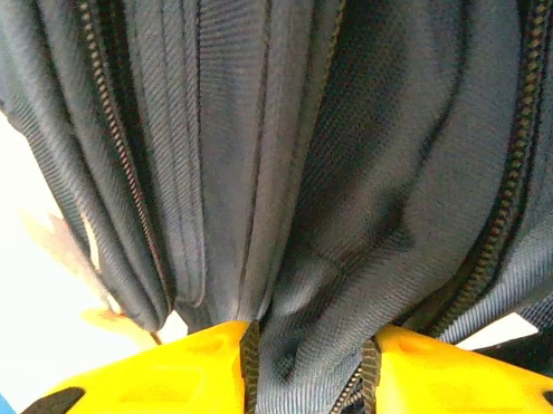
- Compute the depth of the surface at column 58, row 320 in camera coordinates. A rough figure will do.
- The camera is 66cm from the surface at column 58, row 320.
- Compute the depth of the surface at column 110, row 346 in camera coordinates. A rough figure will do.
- The camera is 50cm from the surface at column 110, row 346.
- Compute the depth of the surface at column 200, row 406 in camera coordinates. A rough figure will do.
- The camera is 6cm from the surface at column 200, row 406.
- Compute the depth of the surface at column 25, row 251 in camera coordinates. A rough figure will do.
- The camera is 65cm from the surface at column 25, row 251.
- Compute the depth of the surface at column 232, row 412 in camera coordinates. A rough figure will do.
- The camera is 8cm from the surface at column 232, row 412.
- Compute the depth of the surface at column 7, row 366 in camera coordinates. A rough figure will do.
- The camera is 62cm from the surface at column 7, row 366.
